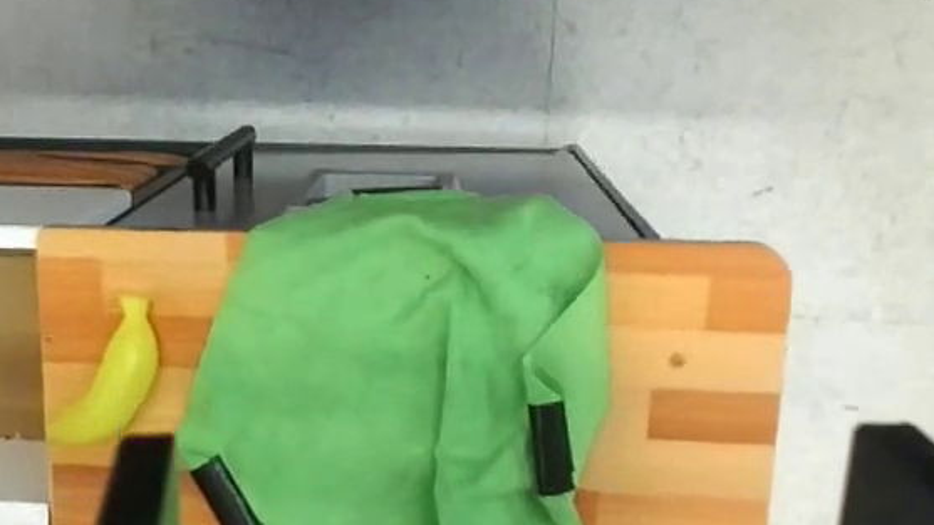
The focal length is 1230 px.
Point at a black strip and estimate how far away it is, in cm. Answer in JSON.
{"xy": [552, 450], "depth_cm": 61.4}
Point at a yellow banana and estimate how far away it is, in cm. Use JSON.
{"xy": [118, 378], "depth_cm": 66.1}
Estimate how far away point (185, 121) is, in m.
1.225
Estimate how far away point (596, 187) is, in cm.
92.6
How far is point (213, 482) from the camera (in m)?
0.663
